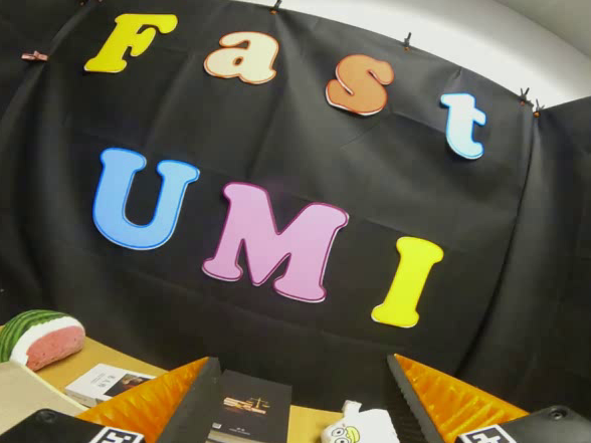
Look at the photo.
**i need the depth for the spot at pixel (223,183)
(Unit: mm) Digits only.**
940

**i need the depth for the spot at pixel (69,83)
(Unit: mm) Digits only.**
942

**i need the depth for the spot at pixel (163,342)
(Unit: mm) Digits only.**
889

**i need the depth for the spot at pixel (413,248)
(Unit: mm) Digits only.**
956

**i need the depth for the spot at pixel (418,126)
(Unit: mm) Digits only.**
987

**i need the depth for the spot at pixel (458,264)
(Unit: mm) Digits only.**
961

